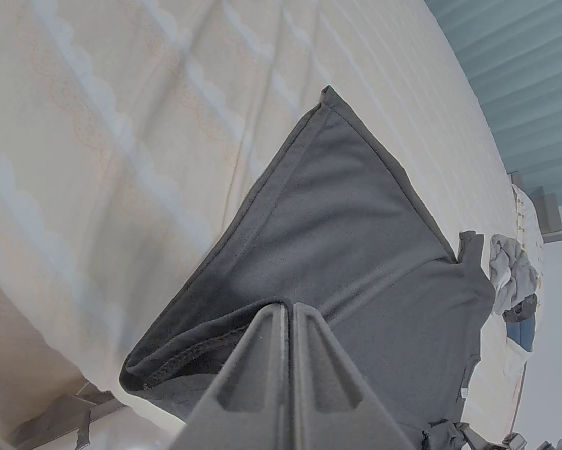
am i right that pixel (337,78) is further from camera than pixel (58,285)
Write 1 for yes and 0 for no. 1
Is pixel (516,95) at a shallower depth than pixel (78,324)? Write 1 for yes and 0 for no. 0
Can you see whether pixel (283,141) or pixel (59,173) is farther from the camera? pixel (283,141)
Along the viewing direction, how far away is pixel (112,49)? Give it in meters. 0.135
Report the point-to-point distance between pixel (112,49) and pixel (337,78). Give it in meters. 0.241
